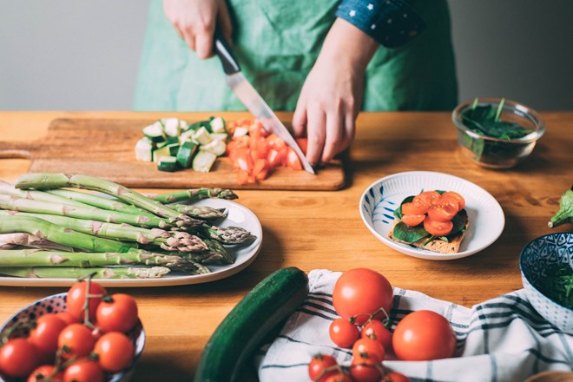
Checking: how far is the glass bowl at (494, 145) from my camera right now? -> 1072mm or so.
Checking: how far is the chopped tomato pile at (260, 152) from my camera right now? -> 1079mm or so.
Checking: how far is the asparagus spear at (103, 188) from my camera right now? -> 960mm or so.
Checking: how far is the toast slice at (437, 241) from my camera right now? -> 938mm or so.
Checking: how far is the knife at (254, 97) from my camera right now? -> 1105mm or so.
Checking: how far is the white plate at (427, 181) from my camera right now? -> 1057mm or so.
